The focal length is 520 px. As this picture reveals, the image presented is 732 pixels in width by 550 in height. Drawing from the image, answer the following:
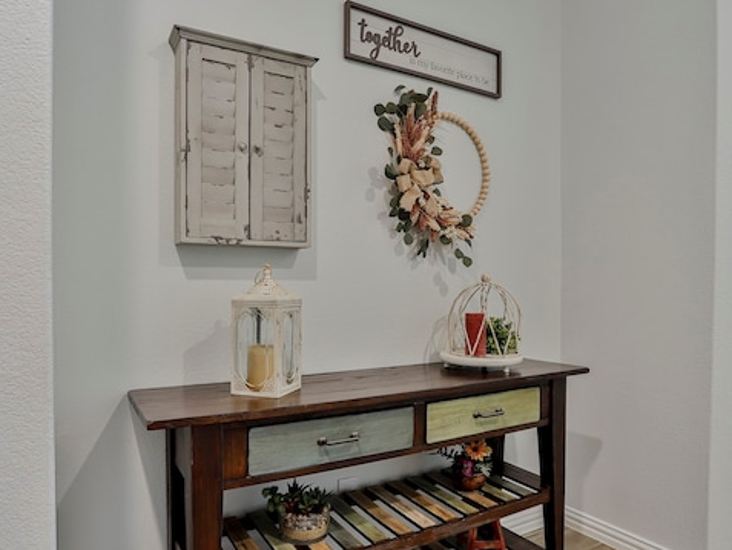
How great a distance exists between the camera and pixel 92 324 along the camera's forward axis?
1389 millimetres

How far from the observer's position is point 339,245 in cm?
181

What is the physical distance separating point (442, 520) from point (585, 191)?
1.55 metres

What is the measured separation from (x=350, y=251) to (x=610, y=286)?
1.18 meters

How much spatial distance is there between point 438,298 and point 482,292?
21 centimetres

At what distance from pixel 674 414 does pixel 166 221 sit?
196cm

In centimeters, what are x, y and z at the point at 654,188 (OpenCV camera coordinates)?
(114, -34, 210)

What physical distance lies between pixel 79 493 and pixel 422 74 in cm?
181

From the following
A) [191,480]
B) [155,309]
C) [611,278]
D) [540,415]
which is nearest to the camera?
[191,480]

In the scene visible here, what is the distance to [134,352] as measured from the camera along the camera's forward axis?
144 centimetres

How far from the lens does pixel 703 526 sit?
1.89m

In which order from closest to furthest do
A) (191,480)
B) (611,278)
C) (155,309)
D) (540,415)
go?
(191,480) → (155,309) → (540,415) → (611,278)

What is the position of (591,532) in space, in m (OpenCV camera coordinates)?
(0.99, 1.13, 2.26)

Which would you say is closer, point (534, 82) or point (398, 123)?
point (398, 123)

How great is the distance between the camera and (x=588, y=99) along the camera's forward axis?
7.70 feet

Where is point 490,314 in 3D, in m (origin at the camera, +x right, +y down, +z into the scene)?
(0.53, 0.17, 2.21)

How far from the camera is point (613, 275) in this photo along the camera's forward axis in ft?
7.33

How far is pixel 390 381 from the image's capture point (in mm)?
1598

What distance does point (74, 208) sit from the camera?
138 centimetres

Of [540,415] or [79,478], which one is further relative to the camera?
[540,415]

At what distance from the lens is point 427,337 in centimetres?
201

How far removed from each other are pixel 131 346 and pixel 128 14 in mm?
935
